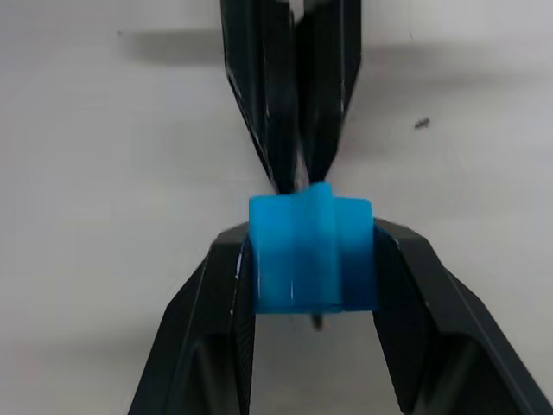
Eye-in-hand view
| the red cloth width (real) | red cloth not visible |
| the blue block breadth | 0.03 meters |
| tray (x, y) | not found |
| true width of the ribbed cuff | not in the image |
